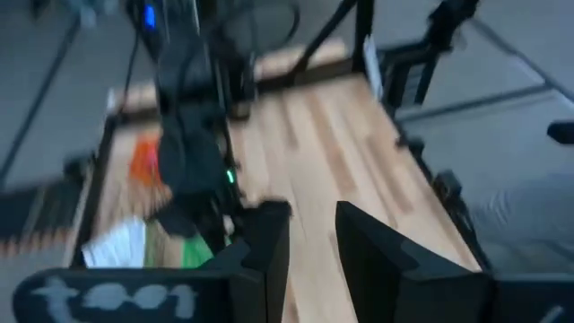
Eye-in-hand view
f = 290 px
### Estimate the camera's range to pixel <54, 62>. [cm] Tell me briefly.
From the lens, pixel <54, 62> is about 278.6cm away.

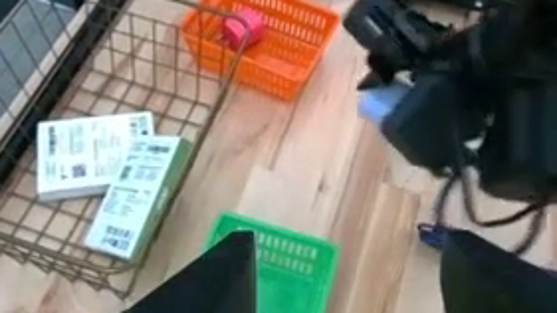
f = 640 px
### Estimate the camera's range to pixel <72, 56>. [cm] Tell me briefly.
From the lens, pixel <72, 56> is about 72.2cm away.

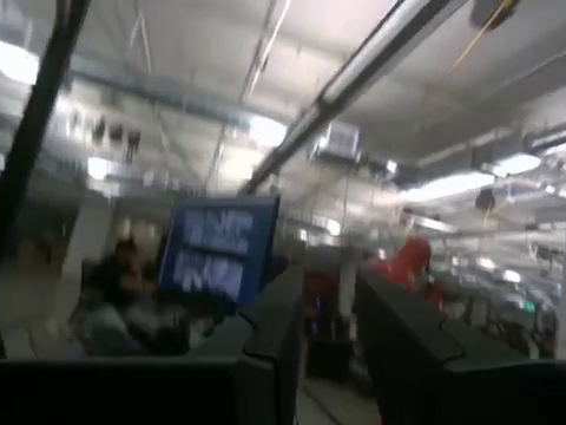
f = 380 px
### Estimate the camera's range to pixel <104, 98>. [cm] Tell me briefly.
From the lens, pixel <104, 98> is about 402.6cm away.

